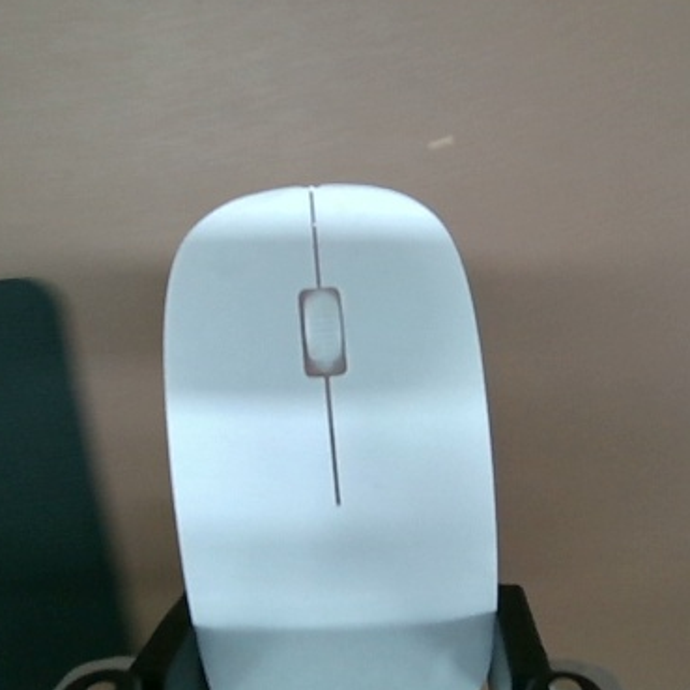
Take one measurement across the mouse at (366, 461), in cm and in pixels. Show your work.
Physical size ≈ 5.7 cm
Opposite edges: (173, 479), (491, 450)
Size in pixels = √((491 − 173)² + (479 − 450)²) = 319 px
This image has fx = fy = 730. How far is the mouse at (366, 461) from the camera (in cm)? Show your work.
Depth = focal length × physical size / size in pixels = 730 × 5.7 / 319 = 13.0 cm
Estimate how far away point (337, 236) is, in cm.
13.0
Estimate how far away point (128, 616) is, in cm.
24.0
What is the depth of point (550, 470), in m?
0.253
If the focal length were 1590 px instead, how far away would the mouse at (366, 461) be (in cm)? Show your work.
Depth = focal length × physical size / size in pixels = 1590 × 5.7 / 319 = 28.4 cm
